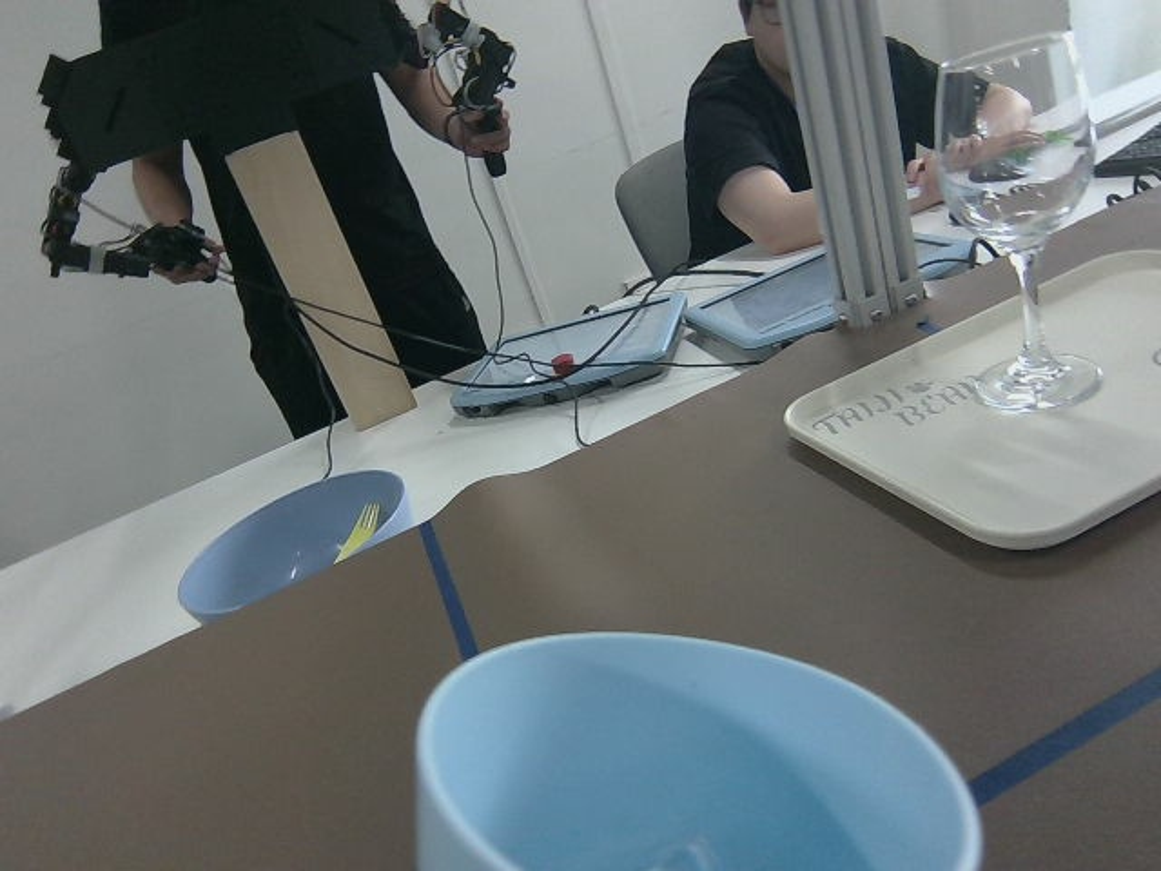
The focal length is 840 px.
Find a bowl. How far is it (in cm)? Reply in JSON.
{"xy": [530, 790], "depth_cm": 17.8}
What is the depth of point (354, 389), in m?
1.16
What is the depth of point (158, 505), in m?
1.20
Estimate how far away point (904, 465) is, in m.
0.48
